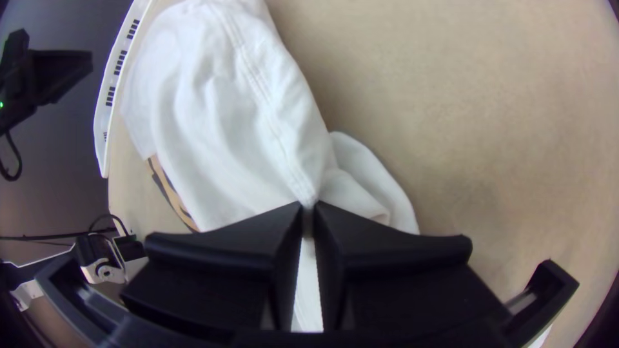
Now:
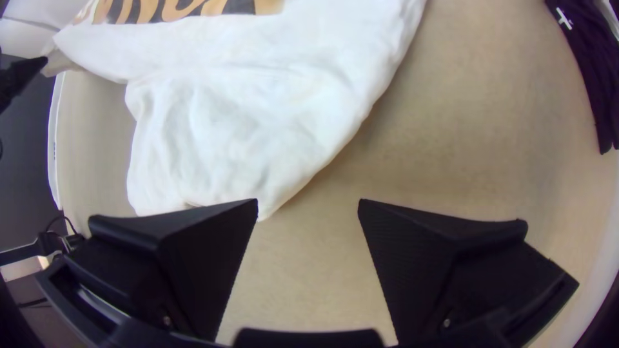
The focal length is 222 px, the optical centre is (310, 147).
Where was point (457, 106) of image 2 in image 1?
out of view
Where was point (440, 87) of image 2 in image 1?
out of view
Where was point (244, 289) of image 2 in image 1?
out of view
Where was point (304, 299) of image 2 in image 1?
out of view
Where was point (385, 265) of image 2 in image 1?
on the gripper
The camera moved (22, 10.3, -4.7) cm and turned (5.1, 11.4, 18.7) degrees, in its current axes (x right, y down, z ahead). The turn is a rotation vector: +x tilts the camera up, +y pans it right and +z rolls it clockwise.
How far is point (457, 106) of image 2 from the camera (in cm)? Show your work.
In image 1: out of view, so can't triangulate
Depth by eye ≈ 12.2 cm
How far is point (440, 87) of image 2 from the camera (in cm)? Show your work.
In image 1: out of view, so can't triangulate
Depth by eye ≈ 12.5 cm
